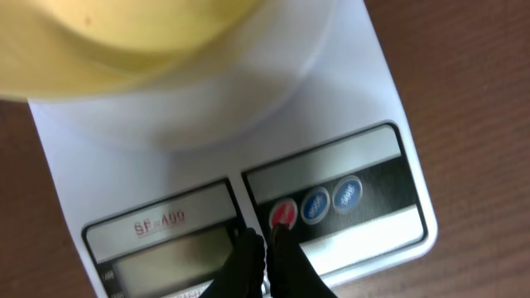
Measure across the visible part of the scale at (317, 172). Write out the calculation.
Physical span ≈ 14.9 cm
Edges: (70, 232), (406, 120)
Span in the image = √((406 - 70)² + (232 - 120)²) = 354 px
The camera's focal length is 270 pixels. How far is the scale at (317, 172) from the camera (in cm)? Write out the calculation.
Depth = focal length · physical span / span in the image = 270 · 14.9 / 354 = 11.4 cm
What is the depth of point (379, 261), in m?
0.116
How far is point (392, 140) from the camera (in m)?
0.112
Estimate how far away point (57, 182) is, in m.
0.114
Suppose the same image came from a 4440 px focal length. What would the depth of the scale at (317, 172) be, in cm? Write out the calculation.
Depth = focal length · physical span / span in the image = 4440 · 14.9 / 354 = 186.9 cm
